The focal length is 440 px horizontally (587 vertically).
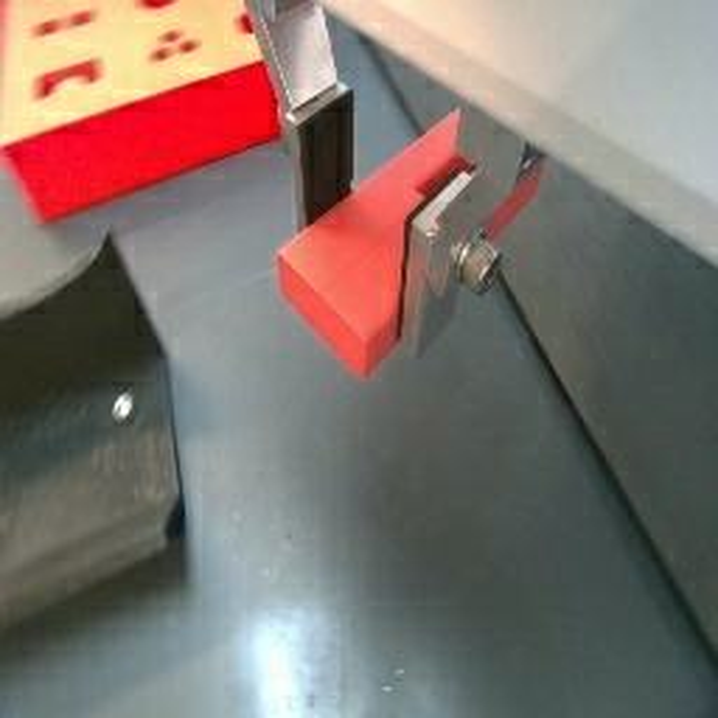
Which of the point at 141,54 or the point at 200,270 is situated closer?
the point at 200,270

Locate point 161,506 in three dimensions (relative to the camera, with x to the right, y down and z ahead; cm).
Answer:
(-9.1, 5.3, 20.8)

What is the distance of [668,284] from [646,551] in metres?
0.095

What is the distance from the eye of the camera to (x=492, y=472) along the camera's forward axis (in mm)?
224

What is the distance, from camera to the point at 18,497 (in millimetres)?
217

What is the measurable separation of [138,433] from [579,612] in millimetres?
225

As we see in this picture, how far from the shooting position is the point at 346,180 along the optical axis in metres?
0.156

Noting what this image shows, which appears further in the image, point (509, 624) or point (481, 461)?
point (481, 461)

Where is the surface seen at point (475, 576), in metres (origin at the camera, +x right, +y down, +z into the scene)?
(0.058, 0.076, 0.202)

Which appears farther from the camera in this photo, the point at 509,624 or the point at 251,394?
the point at 251,394

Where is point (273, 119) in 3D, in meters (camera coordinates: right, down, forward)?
(-0.060, -0.141, 0.341)

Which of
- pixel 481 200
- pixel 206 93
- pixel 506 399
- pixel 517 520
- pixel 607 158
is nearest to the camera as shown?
pixel 607 158

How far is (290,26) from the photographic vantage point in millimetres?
124

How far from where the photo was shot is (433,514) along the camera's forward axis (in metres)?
0.215

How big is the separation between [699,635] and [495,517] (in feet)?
0.296

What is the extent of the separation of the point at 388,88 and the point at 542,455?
0.272 m

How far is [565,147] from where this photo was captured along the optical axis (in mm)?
67

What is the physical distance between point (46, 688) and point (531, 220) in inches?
11.90

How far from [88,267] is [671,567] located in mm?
284

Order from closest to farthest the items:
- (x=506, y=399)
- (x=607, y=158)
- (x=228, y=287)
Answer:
1. (x=607, y=158)
2. (x=506, y=399)
3. (x=228, y=287)

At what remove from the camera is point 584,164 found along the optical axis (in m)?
0.066

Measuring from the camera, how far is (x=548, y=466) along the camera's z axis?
8.84 inches

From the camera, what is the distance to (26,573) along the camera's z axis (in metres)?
0.188
